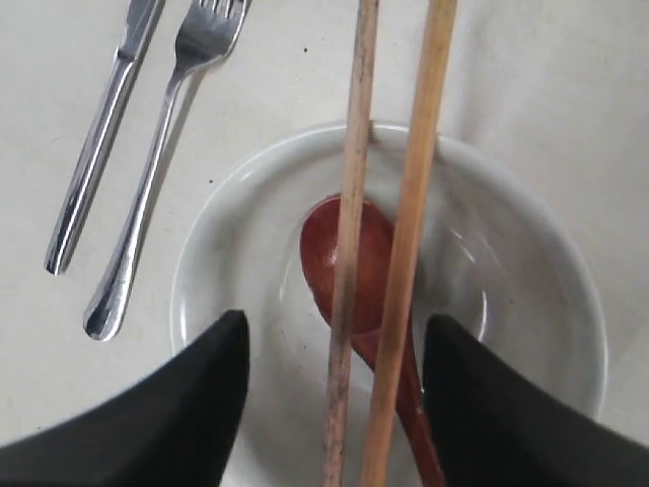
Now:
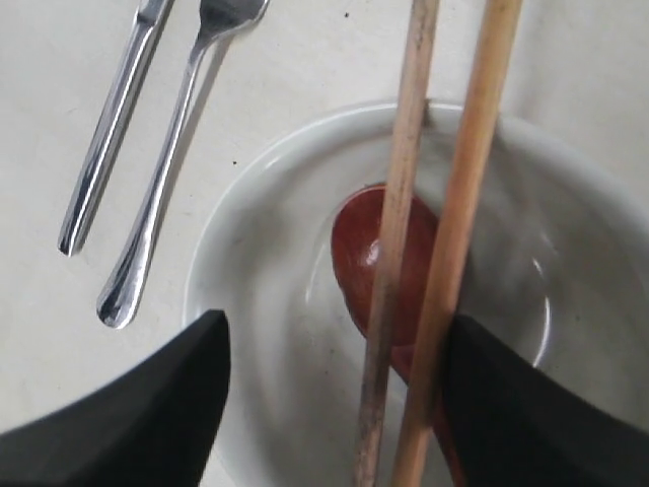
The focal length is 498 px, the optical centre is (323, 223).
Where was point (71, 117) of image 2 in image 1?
[55, 146]
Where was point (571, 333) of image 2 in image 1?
[506, 314]
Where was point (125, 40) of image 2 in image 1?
[106, 73]
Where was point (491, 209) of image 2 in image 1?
[435, 212]
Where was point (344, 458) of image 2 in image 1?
[318, 439]
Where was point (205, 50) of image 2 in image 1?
[181, 82]
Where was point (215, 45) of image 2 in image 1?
[190, 77]
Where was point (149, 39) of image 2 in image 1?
[129, 73]
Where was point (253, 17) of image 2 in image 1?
[223, 53]
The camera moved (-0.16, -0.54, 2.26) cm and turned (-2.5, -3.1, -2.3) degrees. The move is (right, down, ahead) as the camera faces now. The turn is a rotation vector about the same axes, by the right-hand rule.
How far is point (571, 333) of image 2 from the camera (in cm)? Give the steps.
In image 1: (506, 314)
Lens distortion: small
Corrected for the turn = (506, 314) rotated by (2.5, 3.1, 2.3) degrees = (532, 301)
Disparity in x = 532 − 571 = -39 px
Pixels from centre = 532 − 323 = 209 px
Depth = (focal length × move right − pixels from centre × move ahead) / disparity = (498 × (-0.16) − 209 × 2.26) / (-39) = (-79.68 − 472.34) / (-39) = -552.02 / (-39) = 14.2 cm
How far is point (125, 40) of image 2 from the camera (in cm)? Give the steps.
In image 1: (106, 73)
Lens distortion: small
Corrected for the turn = (106, 73) rotated by (2.5, 3.1, 2.3) degrees = (141, 44)
Disparity in x = 141 − 125 = 16 px
Pixels from centre = 141 − 323 = -182 px
Depth = (focal length × move right − pixels from centre × move ahead) / disparity = (498 × (-0.16) − (-182) × 2.26) / 16 = (-79.68 − (-411.32)) / 16 = 331.64 / 16 = 20.7 cm
